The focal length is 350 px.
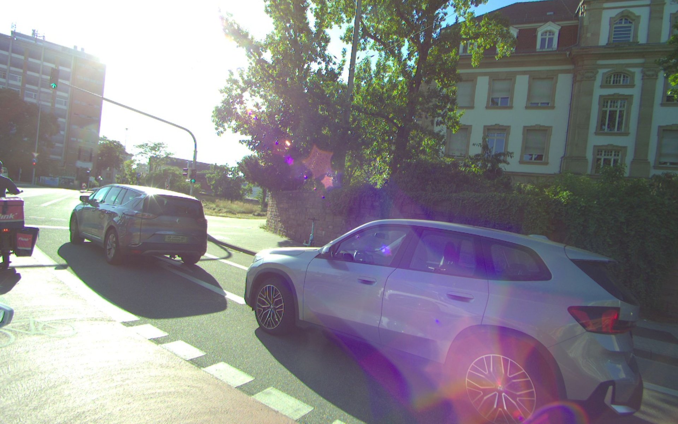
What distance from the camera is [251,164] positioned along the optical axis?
64.8ft

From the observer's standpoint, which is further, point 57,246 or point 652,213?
point 57,246

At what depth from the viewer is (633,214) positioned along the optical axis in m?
7.84

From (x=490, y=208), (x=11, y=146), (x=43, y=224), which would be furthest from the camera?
(x=11, y=146)

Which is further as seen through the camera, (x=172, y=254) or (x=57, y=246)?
(x=57, y=246)

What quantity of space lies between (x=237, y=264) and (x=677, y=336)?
9.87 m

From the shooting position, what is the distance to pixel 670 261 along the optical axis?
7435 mm

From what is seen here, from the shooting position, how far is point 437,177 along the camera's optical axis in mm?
11297

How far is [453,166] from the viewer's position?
1121 centimetres

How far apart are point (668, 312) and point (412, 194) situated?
22.0 feet

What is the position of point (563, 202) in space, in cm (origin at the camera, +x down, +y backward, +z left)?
(-45, -860, -551)

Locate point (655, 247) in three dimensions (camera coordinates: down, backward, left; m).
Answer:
(0.53, -7.44, -6.72)

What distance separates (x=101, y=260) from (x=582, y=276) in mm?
8573

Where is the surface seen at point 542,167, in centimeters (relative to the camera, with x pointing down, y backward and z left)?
(-417, -2782, -1617)

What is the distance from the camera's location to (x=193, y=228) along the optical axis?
24.9 ft

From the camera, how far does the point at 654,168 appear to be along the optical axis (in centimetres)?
2480

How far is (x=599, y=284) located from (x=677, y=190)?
27.1 ft

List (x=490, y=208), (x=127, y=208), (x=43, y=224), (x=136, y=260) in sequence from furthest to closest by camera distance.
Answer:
(x=43, y=224), (x=490, y=208), (x=136, y=260), (x=127, y=208)

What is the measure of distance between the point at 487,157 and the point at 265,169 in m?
11.7

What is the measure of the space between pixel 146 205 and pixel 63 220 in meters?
10.3

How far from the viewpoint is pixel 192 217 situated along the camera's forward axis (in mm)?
7593

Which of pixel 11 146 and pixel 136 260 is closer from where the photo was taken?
pixel 136 260

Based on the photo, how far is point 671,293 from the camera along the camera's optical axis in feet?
24.9
